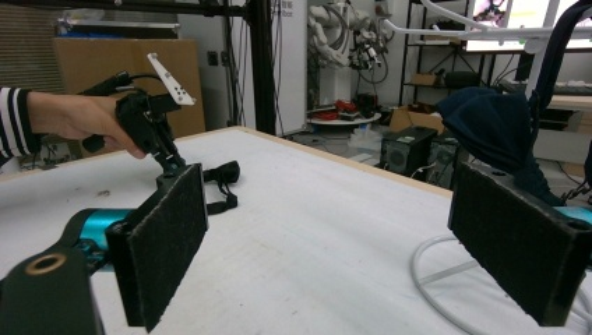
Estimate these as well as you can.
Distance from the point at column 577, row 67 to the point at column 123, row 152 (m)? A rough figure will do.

2.89 m

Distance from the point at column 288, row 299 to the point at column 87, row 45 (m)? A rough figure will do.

1.90 m

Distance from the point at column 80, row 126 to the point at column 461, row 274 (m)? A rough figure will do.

0.47 m

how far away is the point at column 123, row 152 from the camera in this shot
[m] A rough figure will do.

0.62 m

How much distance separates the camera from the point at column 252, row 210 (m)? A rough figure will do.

0.39 m

